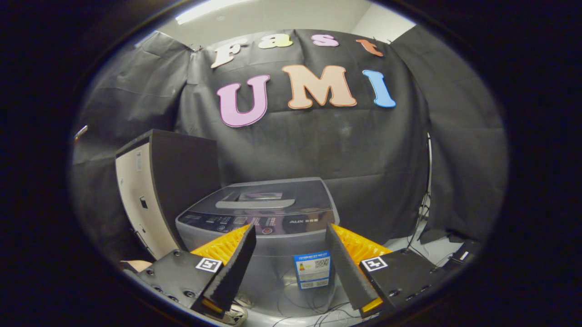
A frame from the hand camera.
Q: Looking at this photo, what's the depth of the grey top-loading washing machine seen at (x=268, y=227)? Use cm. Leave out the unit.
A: 23.6
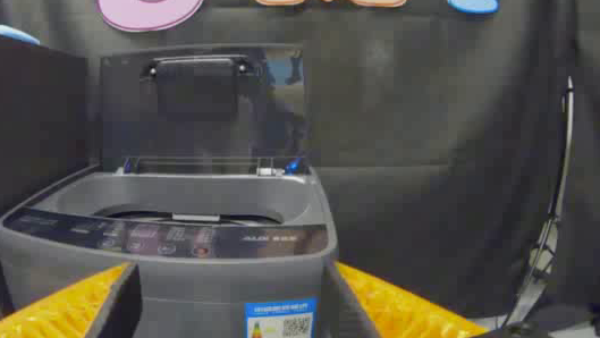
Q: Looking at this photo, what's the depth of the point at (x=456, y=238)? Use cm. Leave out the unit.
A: 85.2
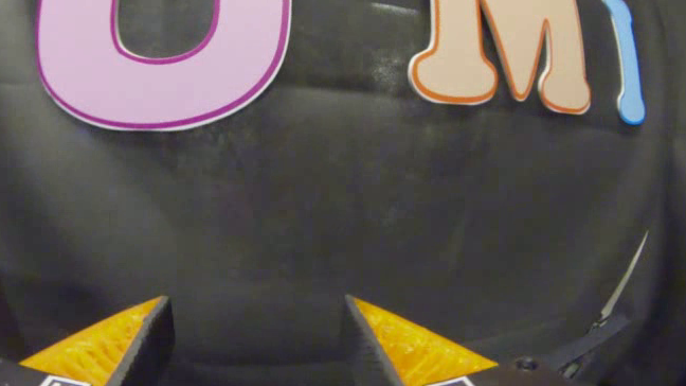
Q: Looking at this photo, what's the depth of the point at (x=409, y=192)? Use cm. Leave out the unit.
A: 33.4
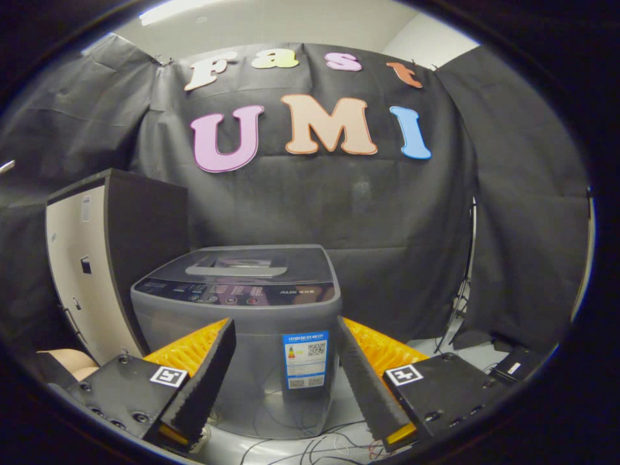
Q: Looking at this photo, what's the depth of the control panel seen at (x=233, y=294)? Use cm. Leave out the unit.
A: 27.9
